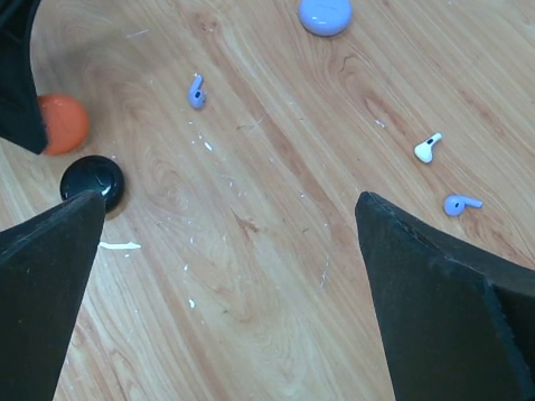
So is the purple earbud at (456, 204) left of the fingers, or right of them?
right

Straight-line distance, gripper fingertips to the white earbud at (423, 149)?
10.6 in

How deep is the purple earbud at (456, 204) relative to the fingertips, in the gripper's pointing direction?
4.3 in

